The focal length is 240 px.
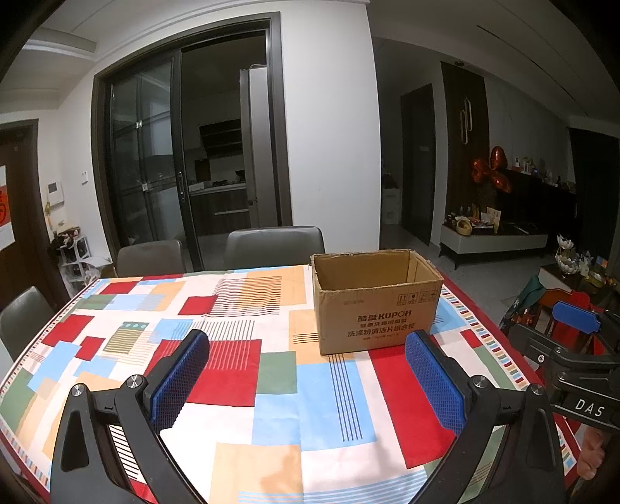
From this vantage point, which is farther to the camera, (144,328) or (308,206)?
(308,206)

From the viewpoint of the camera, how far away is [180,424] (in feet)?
0.939

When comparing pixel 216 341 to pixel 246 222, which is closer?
pixel 216 341

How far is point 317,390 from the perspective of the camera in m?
0.365

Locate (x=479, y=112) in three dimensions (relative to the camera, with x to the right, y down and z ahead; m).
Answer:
(1.962, -1.724, 1.753)

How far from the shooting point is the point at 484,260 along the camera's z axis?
2276 mm

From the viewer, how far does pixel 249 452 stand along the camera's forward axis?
0.257 metres

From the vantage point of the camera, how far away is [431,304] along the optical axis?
396 mm

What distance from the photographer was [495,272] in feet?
6.658

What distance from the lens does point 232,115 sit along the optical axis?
2894mm

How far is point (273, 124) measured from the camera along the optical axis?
1264 millimetres

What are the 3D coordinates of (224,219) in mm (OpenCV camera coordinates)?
(-1239, -669, 3382)

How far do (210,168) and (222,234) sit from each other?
3.787 ft

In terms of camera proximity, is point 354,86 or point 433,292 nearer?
point 433,292

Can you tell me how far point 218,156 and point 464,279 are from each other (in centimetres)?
380.6

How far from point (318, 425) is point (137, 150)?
77.19 inches

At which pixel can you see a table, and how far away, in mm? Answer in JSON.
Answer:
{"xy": [240, 419], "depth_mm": 311}

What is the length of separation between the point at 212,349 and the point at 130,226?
171.6 cm
